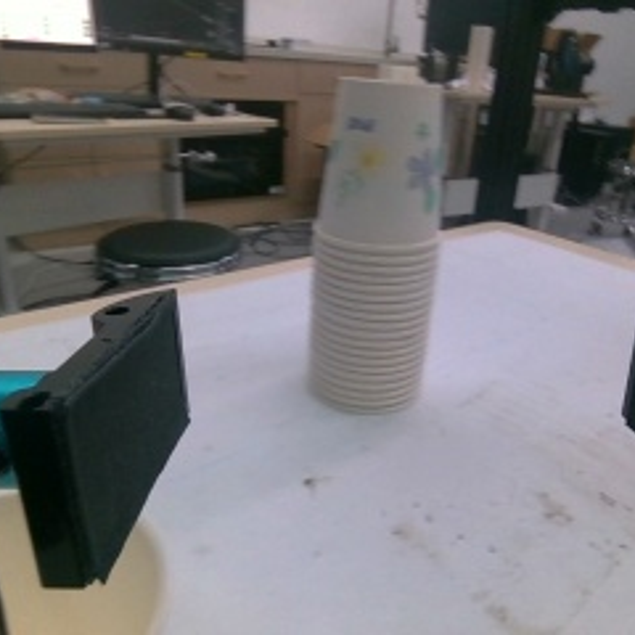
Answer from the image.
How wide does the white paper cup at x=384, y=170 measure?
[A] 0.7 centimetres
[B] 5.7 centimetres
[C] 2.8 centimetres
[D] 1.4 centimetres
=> B
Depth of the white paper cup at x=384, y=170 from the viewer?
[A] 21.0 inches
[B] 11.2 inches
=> B
